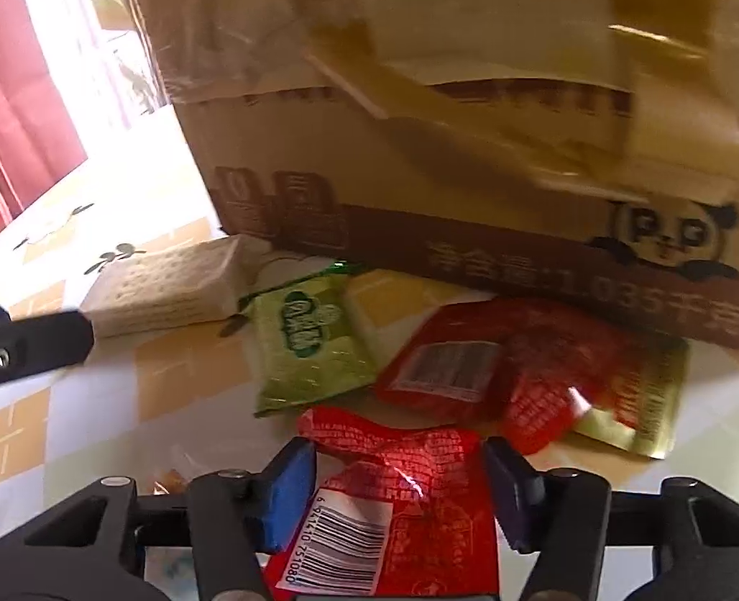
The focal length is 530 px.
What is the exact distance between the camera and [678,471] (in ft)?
0.481

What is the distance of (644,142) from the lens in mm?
98

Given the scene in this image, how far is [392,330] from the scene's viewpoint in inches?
8.84

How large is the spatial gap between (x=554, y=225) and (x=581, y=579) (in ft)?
0.474

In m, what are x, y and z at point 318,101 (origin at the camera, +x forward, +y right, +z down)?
(0.201, -0.020, -0.078)

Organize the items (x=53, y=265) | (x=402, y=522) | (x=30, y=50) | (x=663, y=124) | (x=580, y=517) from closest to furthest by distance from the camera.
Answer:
(x=580, y=517), (x=663, y=124), (x=402, y=522), (x=53, y=265), (x=30, y=50)

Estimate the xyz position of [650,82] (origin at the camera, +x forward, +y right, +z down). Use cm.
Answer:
(10.1, 6.2, -4.9)

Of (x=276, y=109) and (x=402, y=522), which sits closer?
(x=402, y=522)

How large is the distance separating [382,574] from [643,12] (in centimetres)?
15.9

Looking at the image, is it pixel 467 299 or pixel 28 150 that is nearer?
pixel 467 299

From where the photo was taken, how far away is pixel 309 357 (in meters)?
0.201

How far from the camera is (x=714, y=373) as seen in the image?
0.169 m

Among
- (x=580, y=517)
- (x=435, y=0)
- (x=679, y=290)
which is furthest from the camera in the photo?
(x=679, y=290)

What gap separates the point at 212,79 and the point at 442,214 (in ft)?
0.393

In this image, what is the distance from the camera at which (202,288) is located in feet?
0.806

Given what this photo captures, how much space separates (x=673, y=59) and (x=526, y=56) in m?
0.044

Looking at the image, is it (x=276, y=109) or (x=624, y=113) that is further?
(x=276, y=109)

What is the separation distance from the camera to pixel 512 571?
4.82 inches

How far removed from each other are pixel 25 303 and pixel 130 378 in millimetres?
158

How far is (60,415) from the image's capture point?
230mm

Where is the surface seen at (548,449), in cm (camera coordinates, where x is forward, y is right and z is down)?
(16.4, 5.8, 4.8)

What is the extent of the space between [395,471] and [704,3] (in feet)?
0.484

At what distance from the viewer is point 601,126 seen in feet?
0.482
